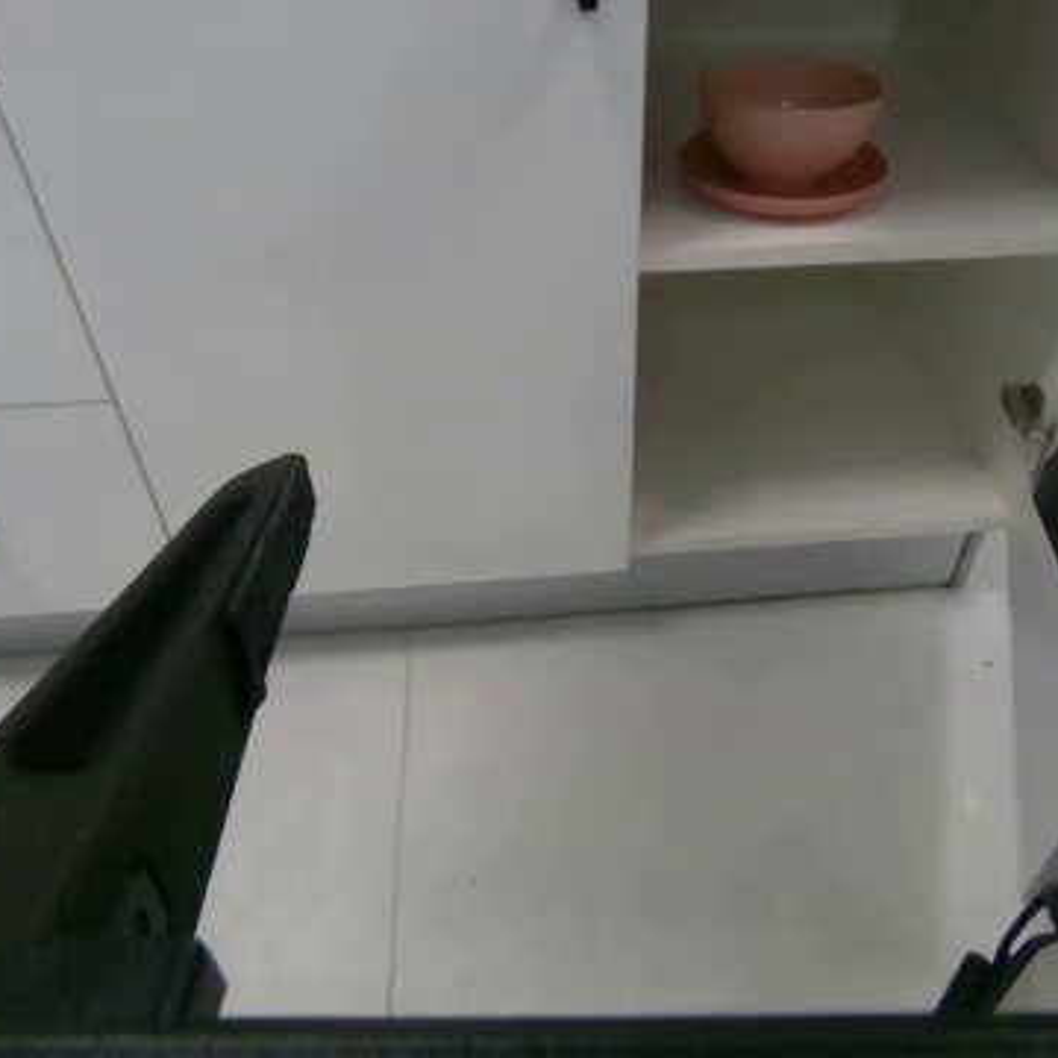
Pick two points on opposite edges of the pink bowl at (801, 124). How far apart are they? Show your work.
Physical size ≈ 12.6 cm
Endpoints: (706, 124), (871, 124)
Size in the image = 871 − 706 = 165 px
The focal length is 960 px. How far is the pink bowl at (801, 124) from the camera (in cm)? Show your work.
Depth = focal length × physical size ÷ size in the image = 960 × 12.6 ÷ 165 = 73.3 cm
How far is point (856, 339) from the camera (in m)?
1.098
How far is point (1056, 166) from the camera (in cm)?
79.4
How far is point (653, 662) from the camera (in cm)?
93.5
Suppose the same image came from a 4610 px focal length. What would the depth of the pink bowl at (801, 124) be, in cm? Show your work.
Depth = focal length × physical size ÷ size in the image = 4610 × 12.6 ÷ 165 = 352.0 cm
